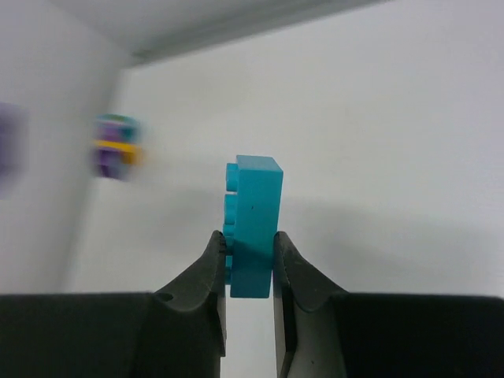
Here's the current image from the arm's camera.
Q1. How much is the width of the teal lego?
A1. I'd put it at 2.5 cm.

Q2. How long is the teal lego, as best you can tell?
A2. Maybe 6.7 cm.

Q3. How far from the camera would you say the teal lego is?
A3. Approximately 13.5 cm.

